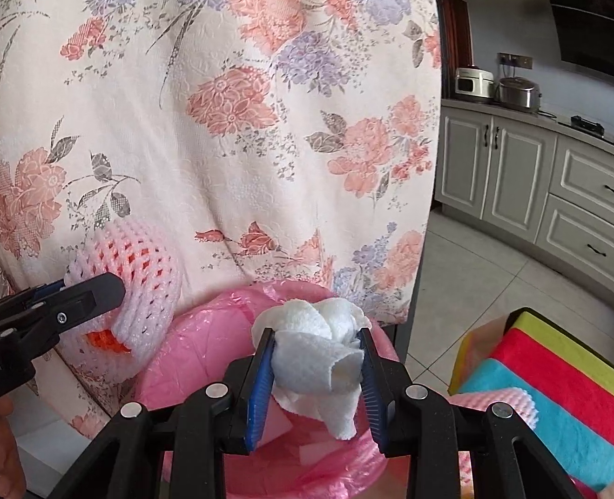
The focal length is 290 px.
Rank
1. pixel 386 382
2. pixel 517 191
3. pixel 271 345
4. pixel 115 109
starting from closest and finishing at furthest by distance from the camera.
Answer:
pixel 386 382 < pixel 271 345 < pixel 115 109 < pixel 517 191

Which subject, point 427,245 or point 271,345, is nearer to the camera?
point 271,345

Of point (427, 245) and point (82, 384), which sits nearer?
point (82, 384)

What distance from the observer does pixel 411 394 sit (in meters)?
0.07

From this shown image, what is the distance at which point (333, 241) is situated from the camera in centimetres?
40.9

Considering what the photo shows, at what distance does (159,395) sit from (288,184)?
0.25 meters

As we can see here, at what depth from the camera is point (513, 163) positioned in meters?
1.19

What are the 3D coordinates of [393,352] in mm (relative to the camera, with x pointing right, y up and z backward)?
(72, -85, -221)

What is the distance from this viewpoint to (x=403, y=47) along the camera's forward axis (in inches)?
12.61

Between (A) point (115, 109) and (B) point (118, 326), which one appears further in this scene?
(A) point (115, 109)

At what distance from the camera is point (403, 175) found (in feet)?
1.39

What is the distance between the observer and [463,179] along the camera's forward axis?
1536 millimetres

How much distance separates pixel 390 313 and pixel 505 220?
4.290 feet

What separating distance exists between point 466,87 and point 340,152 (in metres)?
1.61

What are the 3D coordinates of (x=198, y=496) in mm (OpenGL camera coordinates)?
(-23, -49, -38)

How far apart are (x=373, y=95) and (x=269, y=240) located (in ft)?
0.76

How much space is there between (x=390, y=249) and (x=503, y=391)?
0.32 meters

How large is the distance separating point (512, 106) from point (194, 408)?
1.87m

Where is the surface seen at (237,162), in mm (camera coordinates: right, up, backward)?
(-69, 87, -271)

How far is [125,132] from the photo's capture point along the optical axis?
0.22 m

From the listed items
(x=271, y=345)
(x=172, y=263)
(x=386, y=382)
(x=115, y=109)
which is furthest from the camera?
(x=115, y=109)

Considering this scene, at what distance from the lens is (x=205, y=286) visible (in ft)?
1.10

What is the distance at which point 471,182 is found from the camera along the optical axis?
1.49 m
